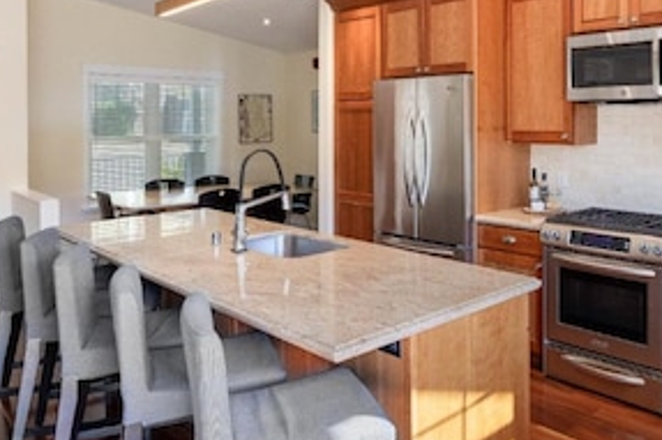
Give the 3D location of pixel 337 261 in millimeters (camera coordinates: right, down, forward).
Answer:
(48, 153, 2711)

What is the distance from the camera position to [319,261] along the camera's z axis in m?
2.73

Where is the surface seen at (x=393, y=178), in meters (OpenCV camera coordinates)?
(0.45, -0.30, 4.45)

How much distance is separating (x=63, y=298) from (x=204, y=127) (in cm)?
595

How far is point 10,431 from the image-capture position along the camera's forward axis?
11.3ft

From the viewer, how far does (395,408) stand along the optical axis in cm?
213

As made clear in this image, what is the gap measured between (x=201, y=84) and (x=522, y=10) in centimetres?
506

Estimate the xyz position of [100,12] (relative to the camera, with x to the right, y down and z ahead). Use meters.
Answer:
(-2.41, -2.26, 7.22)

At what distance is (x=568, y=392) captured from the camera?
3396mm

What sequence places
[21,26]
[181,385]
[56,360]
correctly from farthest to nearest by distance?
[21,26] → [56,360] → [181,385]

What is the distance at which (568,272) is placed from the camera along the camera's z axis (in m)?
3.38

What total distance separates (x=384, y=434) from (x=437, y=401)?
352 millimetres

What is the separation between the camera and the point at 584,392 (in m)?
3.37

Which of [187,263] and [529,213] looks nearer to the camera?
[187,263]

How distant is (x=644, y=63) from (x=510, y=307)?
1.73m

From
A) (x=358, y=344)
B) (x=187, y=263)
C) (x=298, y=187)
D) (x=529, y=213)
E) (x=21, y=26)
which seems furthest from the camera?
(x=298, y=187)

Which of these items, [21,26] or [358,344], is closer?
[358,344]

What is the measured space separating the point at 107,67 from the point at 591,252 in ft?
19.2

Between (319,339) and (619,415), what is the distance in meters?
2.03

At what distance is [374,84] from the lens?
4.55m

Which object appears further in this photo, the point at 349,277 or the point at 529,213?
the point at 529,213

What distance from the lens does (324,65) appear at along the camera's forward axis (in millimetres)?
5169

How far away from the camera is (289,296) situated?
223 centimetres
